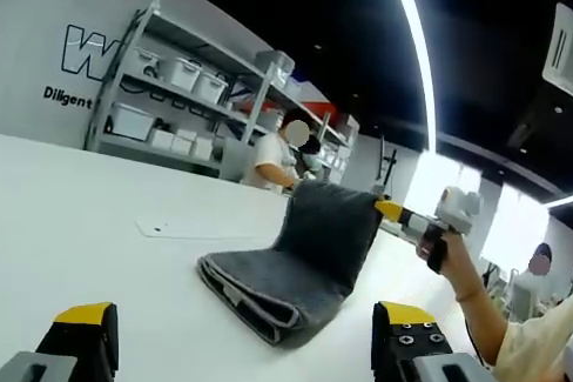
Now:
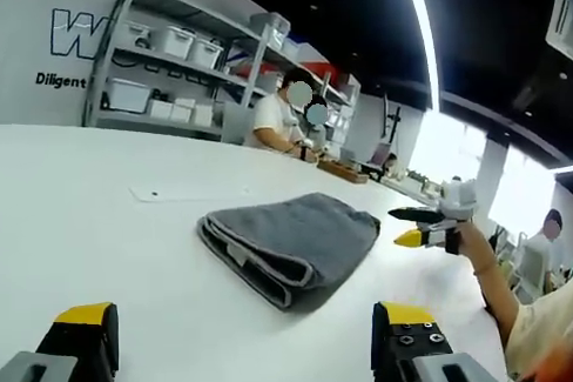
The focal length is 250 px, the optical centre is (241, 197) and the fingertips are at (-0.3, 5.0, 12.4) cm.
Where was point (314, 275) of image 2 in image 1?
[299, 318]
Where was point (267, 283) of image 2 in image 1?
[259, 322]
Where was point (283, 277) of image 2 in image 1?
[273, 319]
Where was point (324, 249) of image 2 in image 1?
[312, 294]
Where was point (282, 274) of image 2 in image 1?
[272, 315]
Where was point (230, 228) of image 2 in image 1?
[227, 271]
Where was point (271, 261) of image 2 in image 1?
[262, 303]
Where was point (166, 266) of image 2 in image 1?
[168, 300]
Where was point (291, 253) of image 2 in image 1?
[281, 296]
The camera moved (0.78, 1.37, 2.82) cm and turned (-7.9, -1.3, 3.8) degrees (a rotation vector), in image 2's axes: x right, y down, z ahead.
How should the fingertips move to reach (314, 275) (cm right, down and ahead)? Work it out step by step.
In image 1: (299, 318)
Lens distortion: too large to triangulate
Depth ≈ 21.2 cm
Right of the camera ≈ 6.6 cm
Down from the camera ≈ 7.1 cm
From the fingertips = (right, down, depth) - fingertips = (6.6, 7.1, 21.2) - (-0.3, 5.0, 12.4) = (6.9, 2.1, 8.8) cm
Is that point where the fingertips would close? no
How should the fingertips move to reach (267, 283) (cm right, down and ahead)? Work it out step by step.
In image 1: (259, 322)
Lens distortion: too large to triangulate
Depth ≈ 23.1 cm
Right of the camera ≈ 2.5 cm
Down from the camera ≈ 8.4 cm
From the fingertips = (right, down, depth) - fingertips = (2.5, 8.4, 23.1) - (-0.3, 5.0, 12.4) = (2.8, 3.4, 10.7) cm
Is that point where the fingertips would close? no
